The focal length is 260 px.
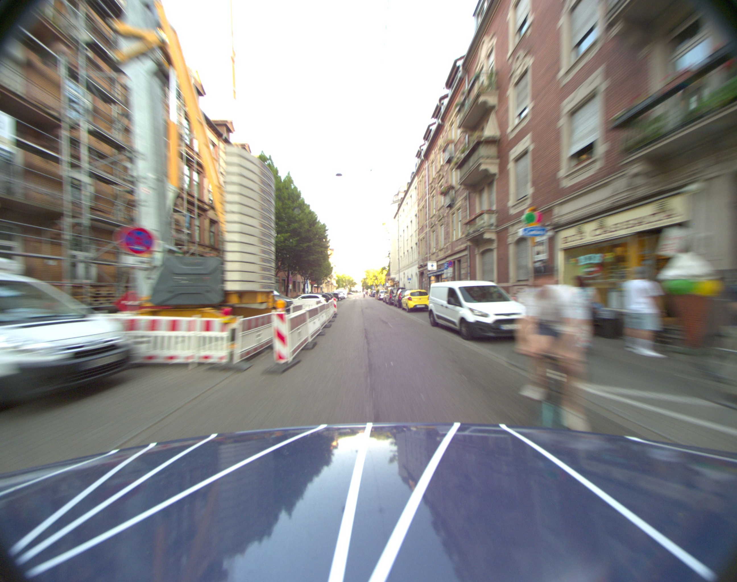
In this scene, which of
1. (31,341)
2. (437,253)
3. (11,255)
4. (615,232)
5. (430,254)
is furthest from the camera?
(430,254)

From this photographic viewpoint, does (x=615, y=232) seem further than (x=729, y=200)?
Yes

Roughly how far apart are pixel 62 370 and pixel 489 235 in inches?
583

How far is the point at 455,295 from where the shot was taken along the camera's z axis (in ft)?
26.9

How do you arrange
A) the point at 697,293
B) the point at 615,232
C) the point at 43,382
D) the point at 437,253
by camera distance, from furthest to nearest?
the point at 437,253, the point at 615,232, the point at 697,293, the point at 43,382

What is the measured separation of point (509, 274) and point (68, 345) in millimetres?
14055

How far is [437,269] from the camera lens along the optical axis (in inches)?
933

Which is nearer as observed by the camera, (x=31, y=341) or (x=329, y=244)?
(x=31, y=341)

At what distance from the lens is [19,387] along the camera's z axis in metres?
3.08

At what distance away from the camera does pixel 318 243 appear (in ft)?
86.7

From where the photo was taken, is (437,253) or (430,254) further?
(430,254)

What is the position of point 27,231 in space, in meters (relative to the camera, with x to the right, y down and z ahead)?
(-13.28, -2.43, 10.04)

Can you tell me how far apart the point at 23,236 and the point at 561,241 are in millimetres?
20067

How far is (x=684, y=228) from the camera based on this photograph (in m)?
5.61

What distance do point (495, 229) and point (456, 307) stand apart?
7580 mm

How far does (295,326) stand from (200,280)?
3.51 metres

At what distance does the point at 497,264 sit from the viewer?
13.3 metres

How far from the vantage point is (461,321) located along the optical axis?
7584 millimetres

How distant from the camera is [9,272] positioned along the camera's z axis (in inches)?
255

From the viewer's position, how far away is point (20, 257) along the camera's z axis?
355 inches

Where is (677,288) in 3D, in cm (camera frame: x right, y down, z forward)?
(602, -11, 507)

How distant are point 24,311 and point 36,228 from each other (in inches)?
422

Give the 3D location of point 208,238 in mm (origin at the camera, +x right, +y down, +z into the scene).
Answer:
(-13762, -4729, 22056)
